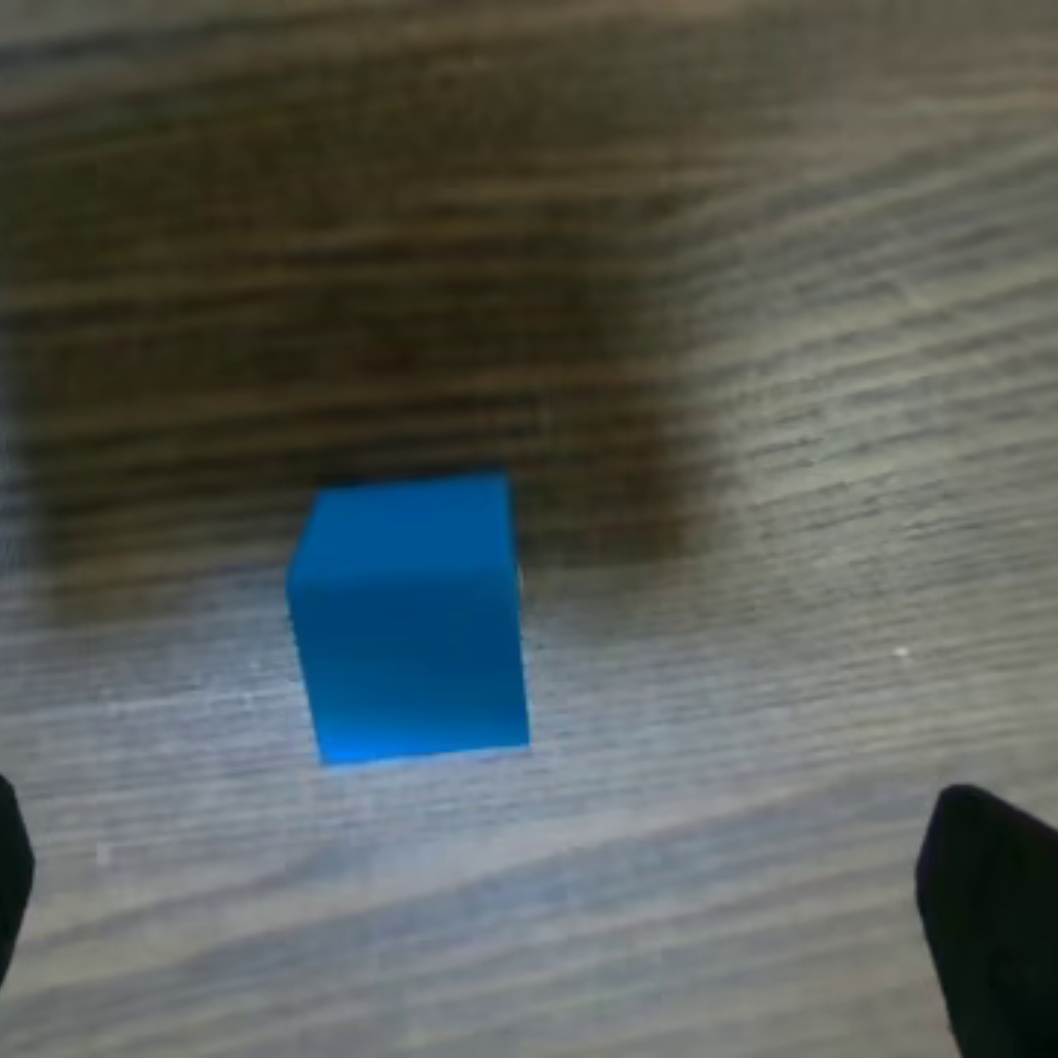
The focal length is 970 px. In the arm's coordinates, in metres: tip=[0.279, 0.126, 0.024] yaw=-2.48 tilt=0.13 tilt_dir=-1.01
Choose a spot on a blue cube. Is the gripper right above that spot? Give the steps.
Blue cube: pixel (409, 624)
Where the gripper would land: (471, 748)
Gap right in the image ~ -0.008 m
Gap up in the image ~ 0.016 m
Image right, in the arm's axes = (cos(yaw), sin(yaw)) = (cos(-2.48), sin(-2.48)) = (-0.789, -0.614)
Image up, in the arm's axes = (-sin(yaw), cos(yaw)) = (0.614, -0.789)
Move = gap right * image right + gap up * image up = -0.008 * (-0.789, -0.614) + 0.016 * (0.614, -0.789) = (0.016, -0.008) m
Target = tip + move = (0.279, 0.126) + (0.016, -0.008) = (0.295, 0.118) m
Length of the move = sqrt(0.016**2 + (-0.008)**2) = 0.018 m
Lined up (within 0.02 m)? 0.018 < 0.02, so yes
